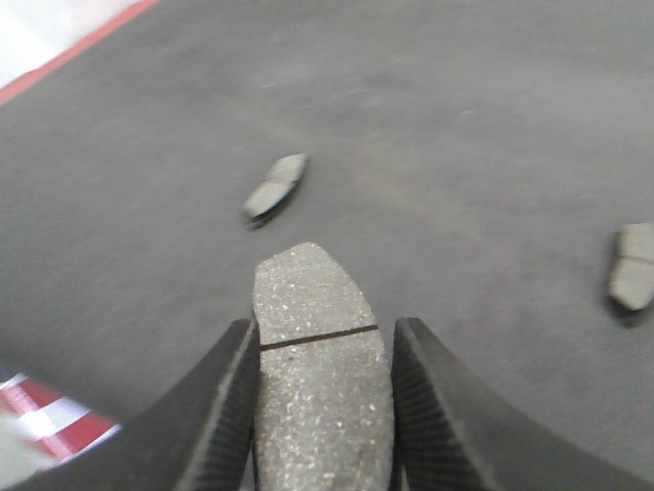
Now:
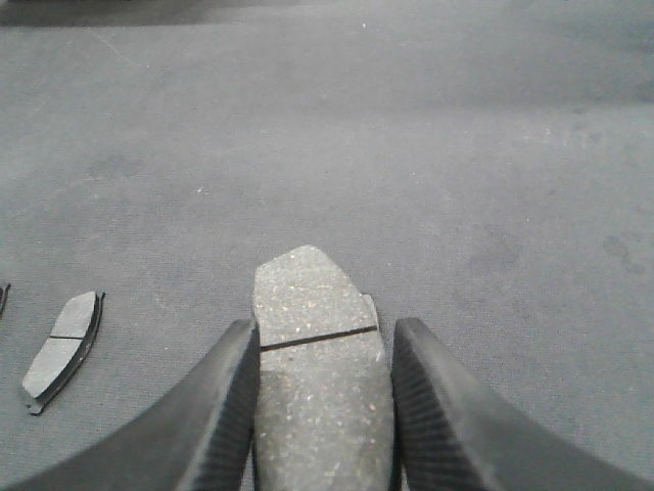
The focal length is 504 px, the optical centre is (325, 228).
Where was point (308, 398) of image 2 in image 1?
moved
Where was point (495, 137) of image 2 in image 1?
out of view
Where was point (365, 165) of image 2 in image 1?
[638, 114]
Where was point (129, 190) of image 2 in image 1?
[400, 103]
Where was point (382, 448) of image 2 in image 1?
moved
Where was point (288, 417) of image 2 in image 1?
moved
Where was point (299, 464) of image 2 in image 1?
moved
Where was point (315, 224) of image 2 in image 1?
[585, 157]
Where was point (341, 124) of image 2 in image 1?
[611, 75]
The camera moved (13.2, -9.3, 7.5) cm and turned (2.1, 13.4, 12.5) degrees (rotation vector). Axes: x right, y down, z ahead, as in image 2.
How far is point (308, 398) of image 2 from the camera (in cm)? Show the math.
Match in image 1: it moved, so can't triangulate
Depth by eye: about 11.5 cm
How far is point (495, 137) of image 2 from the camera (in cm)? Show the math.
Match in image 1: out of view, so can't triangulate
Depth by eye: about 57.4 cm
